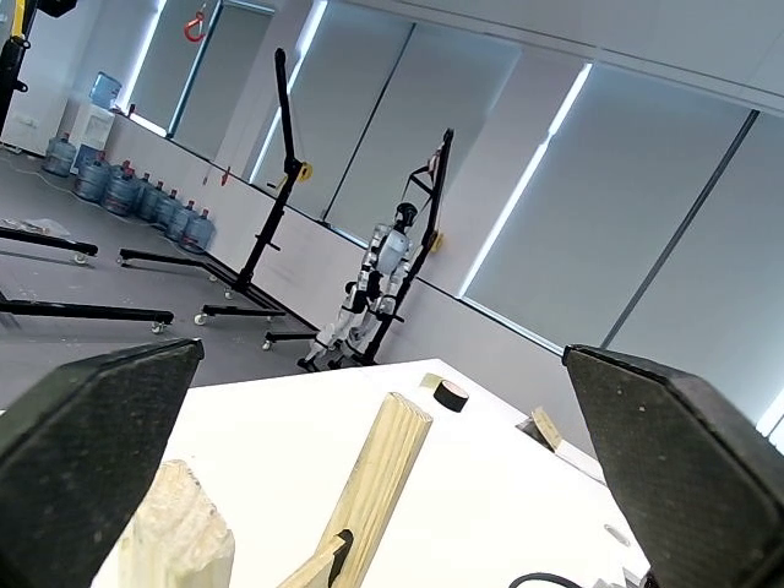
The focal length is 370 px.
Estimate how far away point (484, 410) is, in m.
1.199
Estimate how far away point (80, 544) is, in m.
0.058
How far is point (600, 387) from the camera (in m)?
0.080
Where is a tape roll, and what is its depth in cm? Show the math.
Location: (450, 395)
Edge pixels: (437, 387), (463, 404)
Size in the image = √((463 − 437)² + (404 − 387)²) = 31 px
Physical size ≈ 8.7 cm
Depth = focal length × physical size / size in the image = 370 × 8.7 / 31 = 103.8 cm
